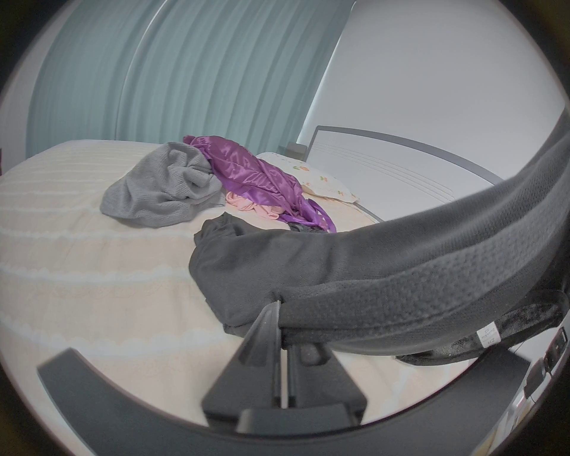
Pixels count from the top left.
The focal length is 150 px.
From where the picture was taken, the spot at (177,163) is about 0.21 m away.
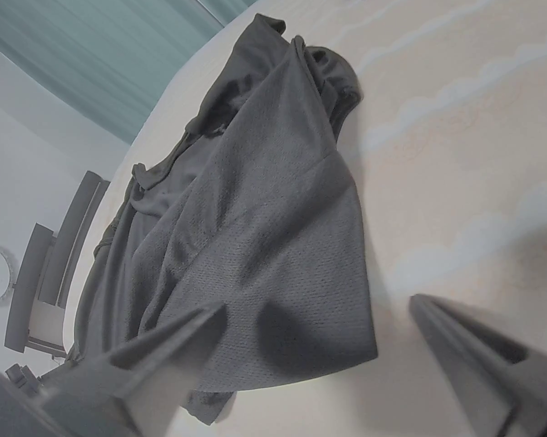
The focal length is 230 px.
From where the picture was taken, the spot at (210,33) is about 1.24 m away.
